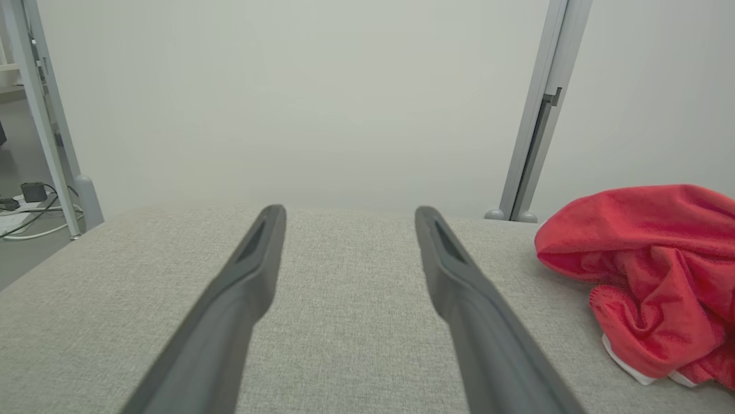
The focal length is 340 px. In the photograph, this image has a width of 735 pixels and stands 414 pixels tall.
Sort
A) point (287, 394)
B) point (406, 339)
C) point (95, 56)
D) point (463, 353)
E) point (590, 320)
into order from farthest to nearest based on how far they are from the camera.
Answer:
point (95, 56) → point (590, 320) → point (406, 339) → point (287, 394) → point (463, 353)

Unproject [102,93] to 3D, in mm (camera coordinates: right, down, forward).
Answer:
(-564, -241, 689)

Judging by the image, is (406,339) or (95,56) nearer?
(406,339)

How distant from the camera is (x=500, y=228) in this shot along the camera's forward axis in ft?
1.414

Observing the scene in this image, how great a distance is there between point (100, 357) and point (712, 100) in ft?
3.156

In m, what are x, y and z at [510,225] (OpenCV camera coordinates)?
(0.184, 0.024, 0.441)

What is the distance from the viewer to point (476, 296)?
7.5 centimetres

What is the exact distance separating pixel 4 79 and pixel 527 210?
3.506 metres

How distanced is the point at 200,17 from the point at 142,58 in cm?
15.4

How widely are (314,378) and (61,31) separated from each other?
852mm

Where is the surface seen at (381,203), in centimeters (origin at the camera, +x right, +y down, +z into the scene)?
(3.0, -0.8, 75.9)

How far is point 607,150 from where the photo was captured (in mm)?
672

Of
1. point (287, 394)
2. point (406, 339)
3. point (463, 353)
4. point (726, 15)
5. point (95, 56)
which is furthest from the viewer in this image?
point (95, 56)

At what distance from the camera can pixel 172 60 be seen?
650 mm

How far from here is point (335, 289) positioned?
303mm

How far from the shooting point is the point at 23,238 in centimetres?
99.1

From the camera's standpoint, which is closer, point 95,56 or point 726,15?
point 726,15

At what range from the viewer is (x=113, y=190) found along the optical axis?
80.1cm

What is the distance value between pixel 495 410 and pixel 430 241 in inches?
1.63

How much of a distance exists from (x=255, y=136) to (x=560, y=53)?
0.610 metres

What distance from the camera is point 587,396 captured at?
22.3 cm

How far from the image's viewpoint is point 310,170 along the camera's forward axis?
29.08 inches

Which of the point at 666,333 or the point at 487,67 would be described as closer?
the point at 666,333
